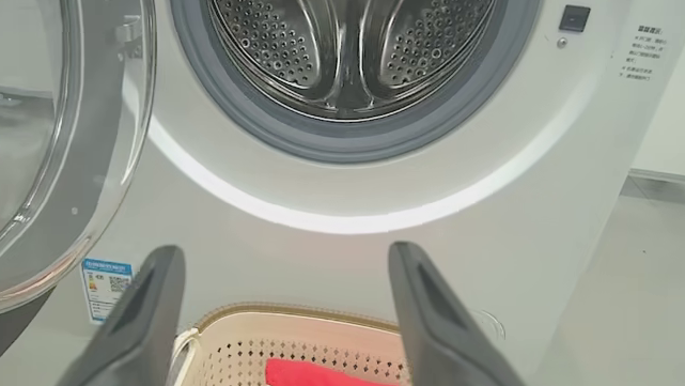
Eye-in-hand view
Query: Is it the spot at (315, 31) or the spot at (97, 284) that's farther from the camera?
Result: spot at (315, 31)
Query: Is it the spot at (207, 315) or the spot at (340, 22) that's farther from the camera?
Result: spot at (340, 22)
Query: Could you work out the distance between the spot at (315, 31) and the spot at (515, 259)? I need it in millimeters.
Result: 447
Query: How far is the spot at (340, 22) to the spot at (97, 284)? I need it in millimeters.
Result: 519
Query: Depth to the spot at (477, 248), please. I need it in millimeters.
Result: 613
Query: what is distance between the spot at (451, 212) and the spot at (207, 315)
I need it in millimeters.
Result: 298
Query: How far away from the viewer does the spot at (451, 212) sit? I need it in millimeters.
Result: 584
